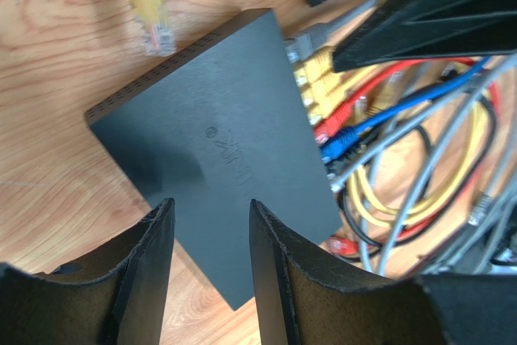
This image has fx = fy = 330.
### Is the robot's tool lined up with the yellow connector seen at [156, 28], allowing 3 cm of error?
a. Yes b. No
b.

